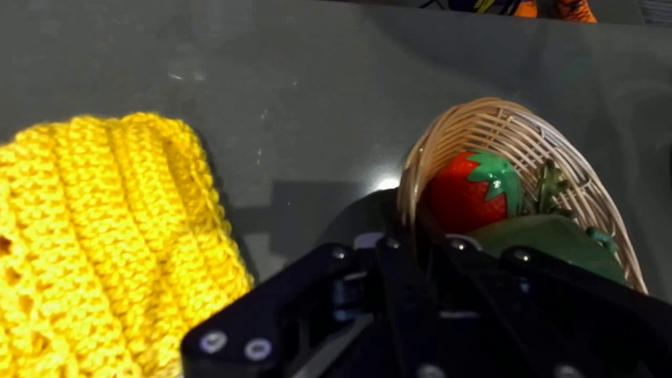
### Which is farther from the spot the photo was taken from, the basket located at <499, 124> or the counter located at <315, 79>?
The counter.

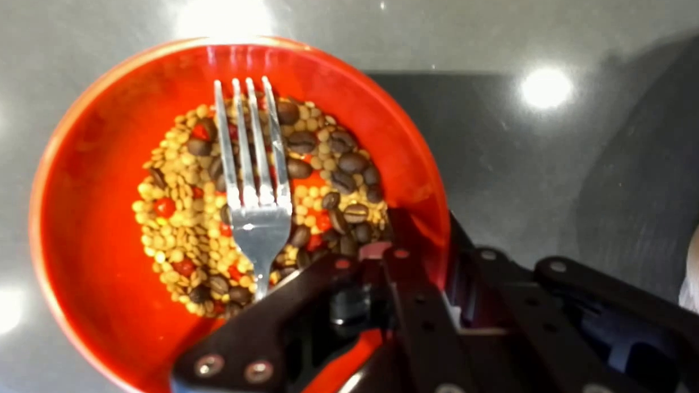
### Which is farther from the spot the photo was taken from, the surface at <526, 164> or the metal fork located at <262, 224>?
The surface at <526, 164>.

